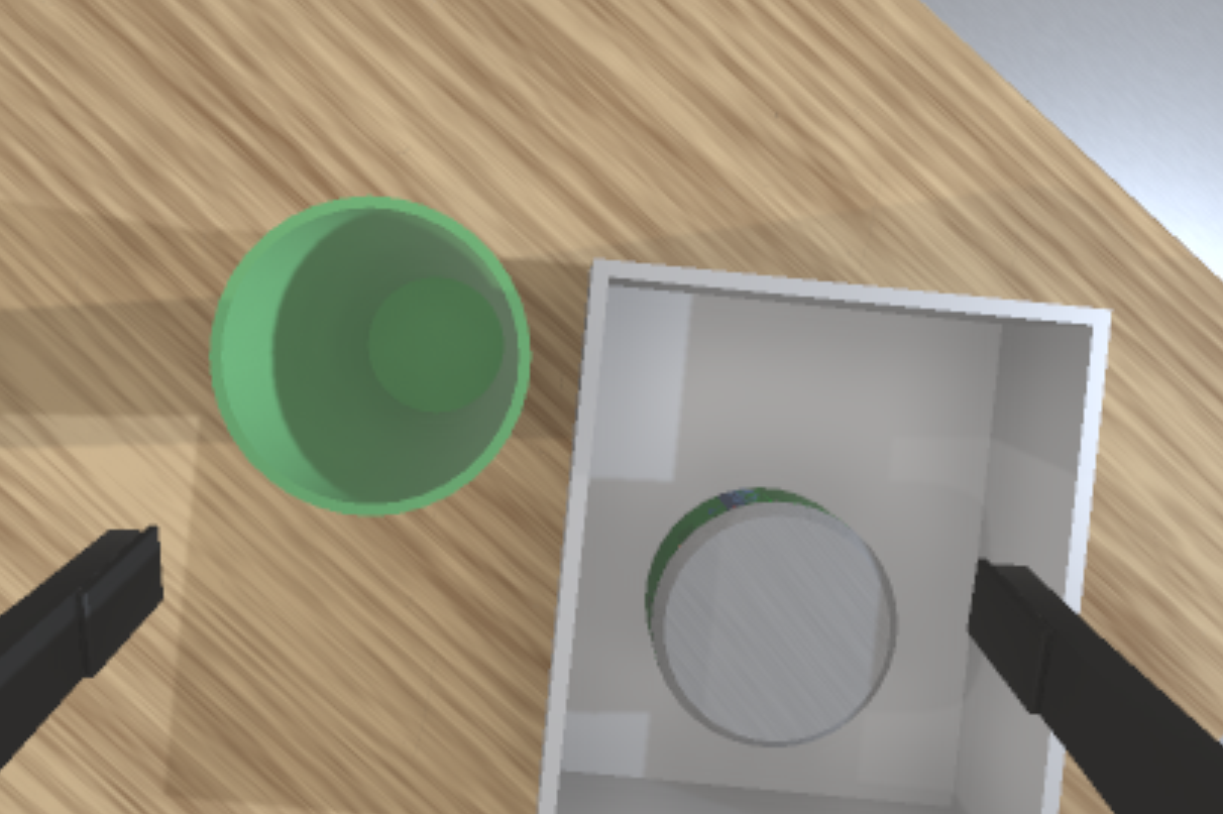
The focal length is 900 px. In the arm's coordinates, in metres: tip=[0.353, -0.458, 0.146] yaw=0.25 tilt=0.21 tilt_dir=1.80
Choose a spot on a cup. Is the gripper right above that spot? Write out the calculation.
Cup: pixel (370, 355)
Where the gripper would land: (571, 401)
Gap right in the picture ≈ -0.076 m
Gap up in the picture ≈ 0.014 m
Picture right, in the arm's axes = (cos(yaw), sin(yaw)) = (cos(0.25), sin(0.25)) = (0.969, 0.247)
Picture up, in the arm's axes = (-sin(yaw), cos(yaw)) = (-0.247, 0.969)
Move = gap right × picture right + gap up × picture up = -0.076 × (0.969, 0.247) + 0.014 × (-0.247, 0.969) = (-0.077, -0.005) m
Target = tip + move = (0.353, -0.458) + (-0.077, -0.005) = (0.276, -0.463) m
Length of the move = √((-0.077)² + (-0.005)²) = 0.077 m
Lined up (within 0.02 m)? 0.077 ≥ 0.02, so no
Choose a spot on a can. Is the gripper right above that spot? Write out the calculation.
Can: pixel (770, 618)
Where the gripper would land: (571, 401)
Gap right in the picture ≈ 0.071 m
Gap up in the picture ≈ -0.068 m
Picture right, in the arm's axes = (cos(yaw), sin(yaw)) = (cos(0.25), sin(0.25)) = (0.969, 0.247)
Picture up, in the arm's axes = (-sin(yaw), cos(yaw)) = (-0.247, 0.969)
Move = gap right × picture right + gap up × picture up = 0.071 × (0.969, 0.247) + (-0.068) × (-0.247, 0.969) = (0.086, -0.048) m
Target = tip + move = (0.353, -0.458) + (0.086, -0.048) = (0.439, -0.506) m
Length of the move = √(0.086² + (-0.048)²) = 0.098 m
Lined up (within 0.02 m)? 0.098 ≥ 0.02, so no
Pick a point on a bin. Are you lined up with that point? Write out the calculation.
Bin: pixel (930, 500)
Where the gripper would land: (571, 401)
Gap right in the picture ≈ 0.139 m
Gap up in the picture ≈ -0.031 m
Picture right, in the arm's axes = (cos(yaw), sin(yaw)) = (cos(0.25), sin(0.25)) = (0.969, 0.247)
Picture up, in the arm's axes = (-sin(yaw), cos(yaw)) = (-0.247, 0.969)
Move = gap right × picture right + gap up × picture up = 0.139 × (0.969, 0.247) + (-0.031) × (-0.247, 0.969) = (0.142, 0.004) m
Target = tip + move = (0.353, -0.458) + (0.142, 0.004) = (0.495, -0.454) m
Length of the move = √(0.142² + 0.004²) = 0.142 m
Lined up (within 0.02 m)? 0.142 ≥ 0.02, so no
